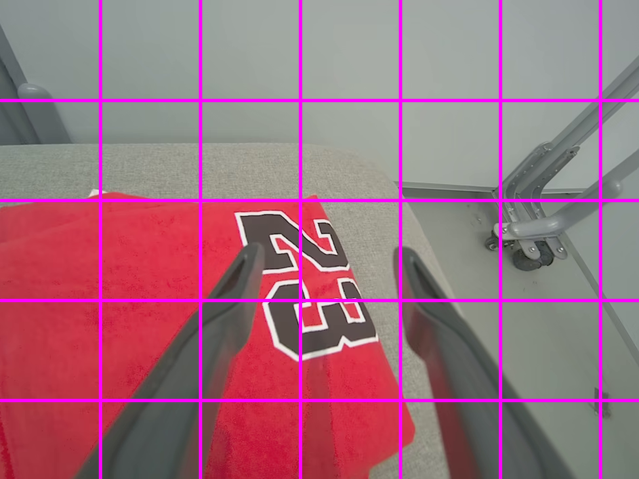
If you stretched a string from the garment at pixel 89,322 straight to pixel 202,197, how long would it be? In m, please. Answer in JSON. {"estimate_m": 0.137}
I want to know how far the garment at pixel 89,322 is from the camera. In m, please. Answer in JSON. {"estimate_m": 0.155}
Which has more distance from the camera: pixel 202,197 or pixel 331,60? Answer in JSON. {"estimate": "pixel 331,60"}
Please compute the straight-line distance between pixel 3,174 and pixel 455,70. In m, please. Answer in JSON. {"estimate_m": 0.626}
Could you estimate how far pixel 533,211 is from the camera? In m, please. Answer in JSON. {"estimate_m": 0.764}
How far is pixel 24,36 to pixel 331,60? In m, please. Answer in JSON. {"estimate_m": 0.407}
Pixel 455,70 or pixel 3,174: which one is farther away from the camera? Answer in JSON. {"estimate": "pixel 455,70"}
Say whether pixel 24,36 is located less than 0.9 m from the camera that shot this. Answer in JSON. {"estimate": true}
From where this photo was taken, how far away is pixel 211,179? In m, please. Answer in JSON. {"estimate_m": 0.287}
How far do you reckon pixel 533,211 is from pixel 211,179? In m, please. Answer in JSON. {"estimate_m": 0.768}
